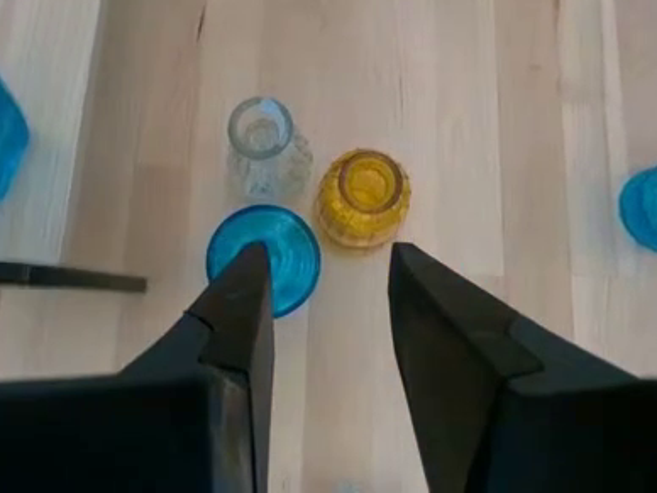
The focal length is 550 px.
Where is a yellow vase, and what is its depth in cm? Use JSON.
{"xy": [363, 202], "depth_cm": 31.5}
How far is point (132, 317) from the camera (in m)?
0.415
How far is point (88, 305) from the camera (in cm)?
41.9
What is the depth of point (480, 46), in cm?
44.0
